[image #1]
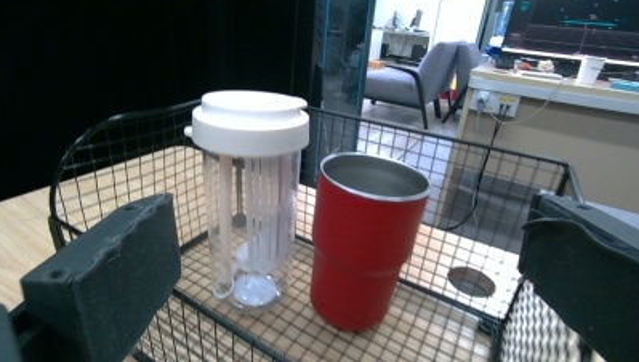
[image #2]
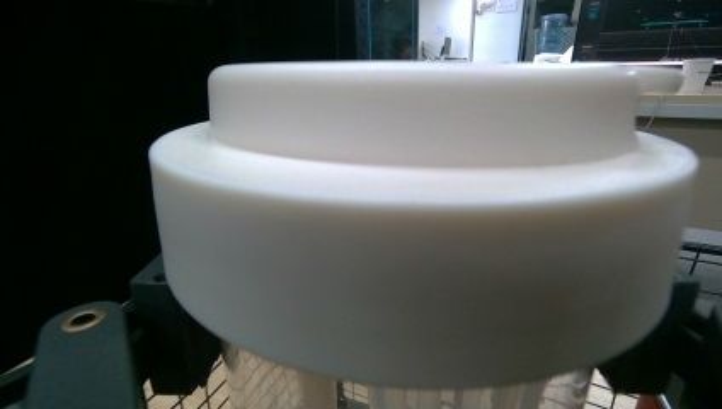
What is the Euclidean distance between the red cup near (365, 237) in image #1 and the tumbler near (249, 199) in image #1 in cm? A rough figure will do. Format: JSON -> {"answer_cm": 9}
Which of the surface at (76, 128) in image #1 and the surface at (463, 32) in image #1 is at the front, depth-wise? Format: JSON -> {"answer": "surface at (76, 128) in image #1"}
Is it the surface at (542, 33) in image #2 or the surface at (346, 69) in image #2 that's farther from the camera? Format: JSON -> {"answer": "surface at (542, 33) in image #2"}
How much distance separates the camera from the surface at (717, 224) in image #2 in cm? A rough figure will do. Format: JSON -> {"answer_cm": 114}
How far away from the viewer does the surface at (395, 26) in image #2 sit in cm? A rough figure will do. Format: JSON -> {"answer_cm": 153}
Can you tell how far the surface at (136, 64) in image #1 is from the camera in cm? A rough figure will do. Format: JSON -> {"answer_cm": 122}
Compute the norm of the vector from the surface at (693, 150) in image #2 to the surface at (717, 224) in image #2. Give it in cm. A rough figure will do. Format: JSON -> {"answer_cm": 25}
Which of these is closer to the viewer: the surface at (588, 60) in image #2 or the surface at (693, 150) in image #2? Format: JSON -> {"answer": "surface at (693, 150) in image #2"}
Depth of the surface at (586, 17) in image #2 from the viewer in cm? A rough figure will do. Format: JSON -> {"answer_cm": 145}
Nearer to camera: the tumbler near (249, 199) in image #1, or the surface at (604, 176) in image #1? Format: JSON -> {"answer": "tumbler near (249, 199) in image #1"}
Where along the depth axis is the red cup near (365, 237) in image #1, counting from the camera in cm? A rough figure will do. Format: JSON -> {"answer_cm": 24}
